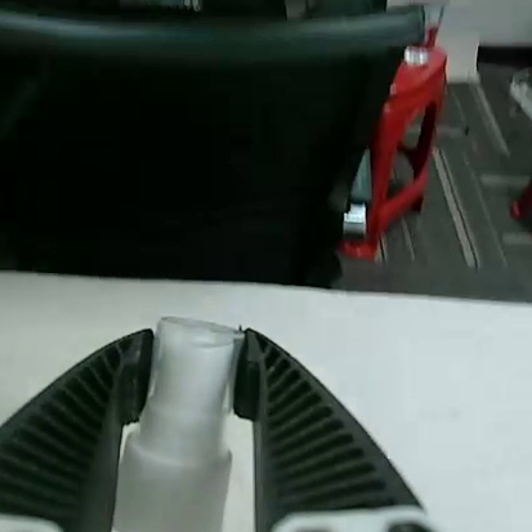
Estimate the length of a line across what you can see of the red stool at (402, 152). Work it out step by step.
Actual size ≈ 48.6 cm
Endpoints: (371, 257), (434, 48)
Apparent size = sqrt((434 - 371)^2 + (257 - 48)^2) = 218 px
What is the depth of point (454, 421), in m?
0.410
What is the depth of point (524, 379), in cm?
42.9
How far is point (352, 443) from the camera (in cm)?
9.6
